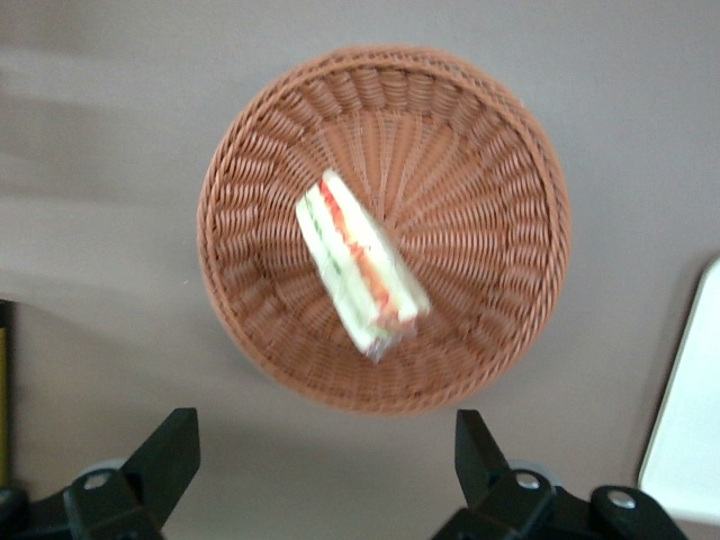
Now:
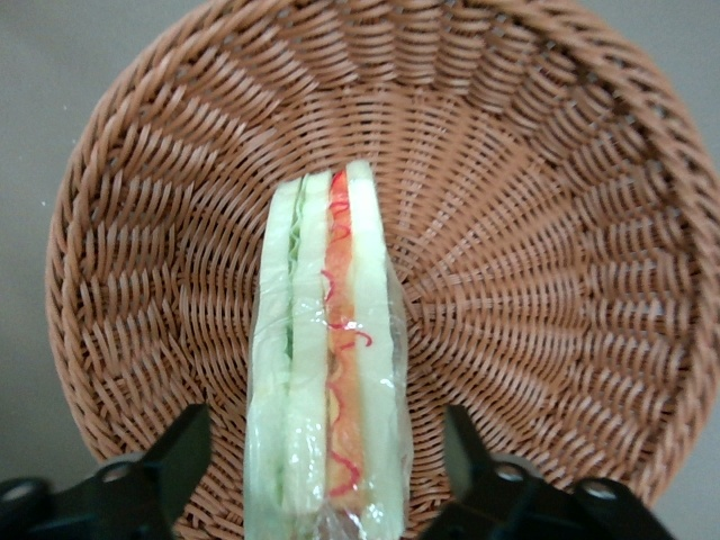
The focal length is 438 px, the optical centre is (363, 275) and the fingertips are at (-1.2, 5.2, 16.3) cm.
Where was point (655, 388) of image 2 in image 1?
[542, 249]
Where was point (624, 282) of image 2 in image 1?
[517, 195]
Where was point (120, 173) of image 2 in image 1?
[221, 240]
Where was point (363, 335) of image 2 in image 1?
[366, 246]
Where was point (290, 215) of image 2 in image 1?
[308, 215]
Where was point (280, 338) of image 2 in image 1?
[331, 268]
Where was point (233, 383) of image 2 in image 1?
[327, 322]
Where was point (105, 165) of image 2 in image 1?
[214, 240]
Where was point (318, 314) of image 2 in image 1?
[342, 249]
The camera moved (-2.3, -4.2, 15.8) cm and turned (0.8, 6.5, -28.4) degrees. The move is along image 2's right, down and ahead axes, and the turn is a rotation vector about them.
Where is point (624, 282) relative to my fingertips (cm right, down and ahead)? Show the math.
In image 1: (517, 195)
Lens distortion: small
Without the rotation = (517, 195) rotated by (-0.8, -6.5, 28.4) degrees = (482, 272)
Parallax in x = 482 - 624 = -142 px
Pixels from centre = 482 - 363 = 119 px
Depth = (focal length * move right - pixels from centre * move ahead) / parallax = (438 * (-2.3) - 119 * 15.8) / (-142) = (-1007.4 - 1880.2) / (-142) = -2887.6 / (-142) = 20.3 cm
Right of the camera = (x - centre x) * depth / focal length = (624 - 363) * 20.3 / 438 = 12.1 cm
Down from the camera = (y - centre y) * depth / focal length = (282 - 275) * 20.3 / 438 = 0.3 cm
From the fingertips = (right, down, depth) - fingertips = (12.1, 0.3, 20.3) - (-1.2, 5.2, 16.3) = (13.3, -4.9, 4.0) cm
Between the fingers? no
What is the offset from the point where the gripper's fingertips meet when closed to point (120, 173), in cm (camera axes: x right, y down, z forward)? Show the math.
In image 1: (221, 240)
Lens distortion: small
Without the rotation = (221, 240) rotated by (-0.8, -6.5, 28.4) degrees = (200, 166)
Parallax in x = 200 - 120 = 80 px
Pixels from centre = 200 - 363 = -163 px
Depth = (focal length * move right - pixels from centre * move ahead) / parallax = (438 * (-2.3) - (-163) * 15.8) / 80 = (-1007.4 - (-2575.4)) / 80 = 1568 / 80 = 19.6 cm
Right of the camera = (x - centre x) * depth / focal length = (120 - 363) * 19.6 / 438 = -10.9 cm
Down from the camera = (y - centre y) * depth / focal length = (173 - 275) * 19.6 / 438 = -4.6 cm
From the fingertips = (right, down, depth) - fingertips = (-10.9, -4.6, 19.6) - (-1.2, 5.2, 16.3) = (-9.7, -9.8, 3.3) cm
Between the fingers? no
